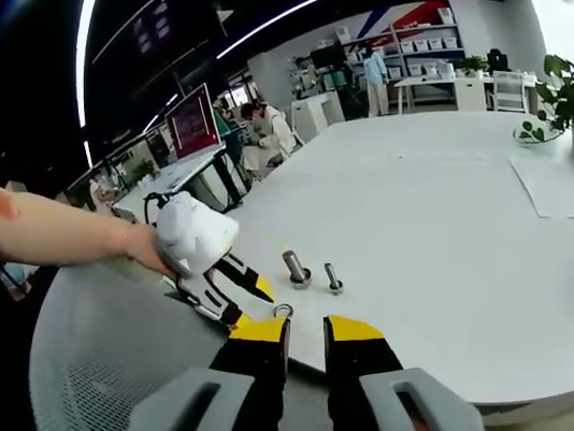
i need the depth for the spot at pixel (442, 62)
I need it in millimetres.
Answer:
2057 millimetres
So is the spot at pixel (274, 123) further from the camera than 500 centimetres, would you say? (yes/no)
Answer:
no
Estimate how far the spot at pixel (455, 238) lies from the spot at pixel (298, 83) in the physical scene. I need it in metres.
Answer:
5.49 metres
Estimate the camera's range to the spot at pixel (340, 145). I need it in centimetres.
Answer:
88 centimetres
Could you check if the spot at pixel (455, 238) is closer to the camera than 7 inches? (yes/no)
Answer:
no
